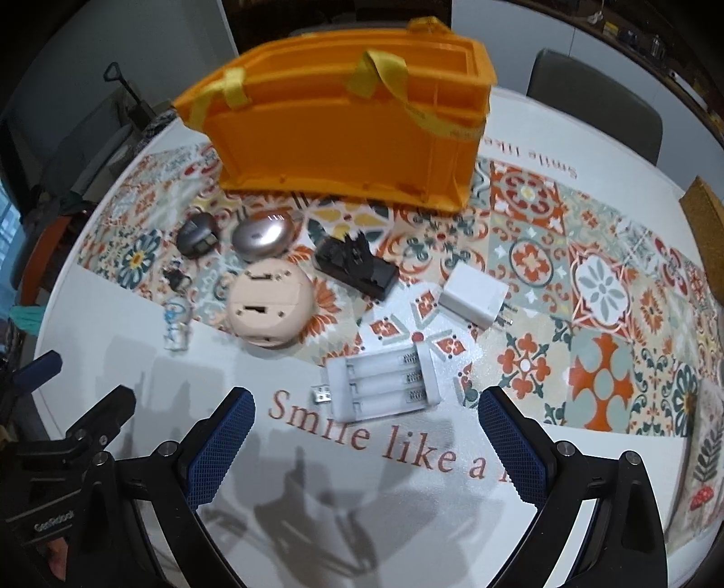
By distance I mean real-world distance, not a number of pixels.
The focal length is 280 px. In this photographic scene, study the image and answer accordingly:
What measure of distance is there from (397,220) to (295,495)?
25.5 cm

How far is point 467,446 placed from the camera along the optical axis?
17.8 cm

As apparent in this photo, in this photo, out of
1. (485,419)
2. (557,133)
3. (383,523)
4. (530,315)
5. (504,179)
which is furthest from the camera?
(557,133)

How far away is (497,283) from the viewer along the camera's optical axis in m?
0.20

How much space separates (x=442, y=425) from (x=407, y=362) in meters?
0.06

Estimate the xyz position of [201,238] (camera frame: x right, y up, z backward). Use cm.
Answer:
(-16.9, 7.6, -24.4)

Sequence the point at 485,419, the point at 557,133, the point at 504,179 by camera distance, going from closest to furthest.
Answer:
the point at 485,419, the point at 504,179, the point at 557,133

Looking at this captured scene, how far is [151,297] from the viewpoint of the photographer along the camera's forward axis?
0.827 feet

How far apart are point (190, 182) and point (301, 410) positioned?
37.0 cm

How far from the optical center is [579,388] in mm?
181

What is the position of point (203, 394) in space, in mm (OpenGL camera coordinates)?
(-142, -73, -207)

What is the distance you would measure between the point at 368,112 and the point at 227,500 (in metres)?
0.33

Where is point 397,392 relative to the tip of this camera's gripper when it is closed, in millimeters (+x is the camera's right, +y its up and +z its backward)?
(21, -21, -63)

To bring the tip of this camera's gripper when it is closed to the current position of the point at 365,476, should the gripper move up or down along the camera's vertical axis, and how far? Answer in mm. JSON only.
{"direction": "down", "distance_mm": 82}

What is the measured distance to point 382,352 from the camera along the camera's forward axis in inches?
7.96

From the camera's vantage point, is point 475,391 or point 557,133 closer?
point 475,391

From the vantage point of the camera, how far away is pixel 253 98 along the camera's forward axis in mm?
167

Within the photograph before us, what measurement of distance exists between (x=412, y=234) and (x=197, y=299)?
0.22m

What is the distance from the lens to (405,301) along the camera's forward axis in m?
0.23

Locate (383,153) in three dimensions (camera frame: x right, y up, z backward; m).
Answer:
(0.015, 0.137, -0.214)

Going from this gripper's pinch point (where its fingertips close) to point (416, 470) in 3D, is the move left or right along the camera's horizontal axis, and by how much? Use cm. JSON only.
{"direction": "right", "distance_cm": 3.5}

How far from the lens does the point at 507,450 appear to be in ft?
0.27

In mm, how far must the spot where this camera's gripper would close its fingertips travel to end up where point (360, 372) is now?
71

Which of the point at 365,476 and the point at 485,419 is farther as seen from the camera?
the point at 365,476

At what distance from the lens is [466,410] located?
0.19m

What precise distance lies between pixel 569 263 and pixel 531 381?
13.4 centimetres

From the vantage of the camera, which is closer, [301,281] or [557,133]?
[301,281]
